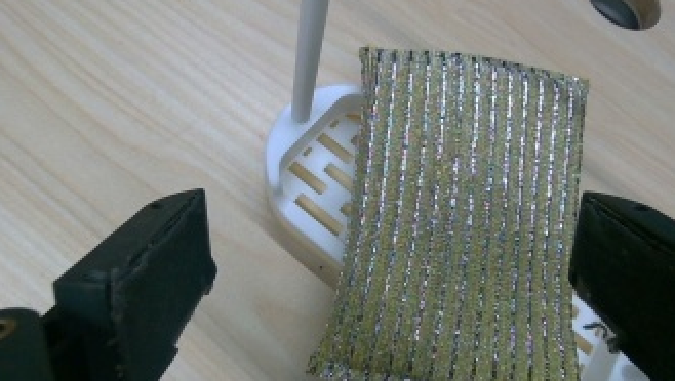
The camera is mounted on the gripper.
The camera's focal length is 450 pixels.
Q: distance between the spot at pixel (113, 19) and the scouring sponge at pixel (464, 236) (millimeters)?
It comes to 191 millimeters.
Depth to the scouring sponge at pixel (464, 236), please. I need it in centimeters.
Around 15.6 centimeters.
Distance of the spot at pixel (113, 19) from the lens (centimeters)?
Around 21.5 centimeters.
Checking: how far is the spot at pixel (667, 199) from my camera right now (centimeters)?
21.7 centimeters, roughly.
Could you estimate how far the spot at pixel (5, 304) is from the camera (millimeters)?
It's 166 millimeters away.
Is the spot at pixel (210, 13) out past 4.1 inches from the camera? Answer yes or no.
Yes
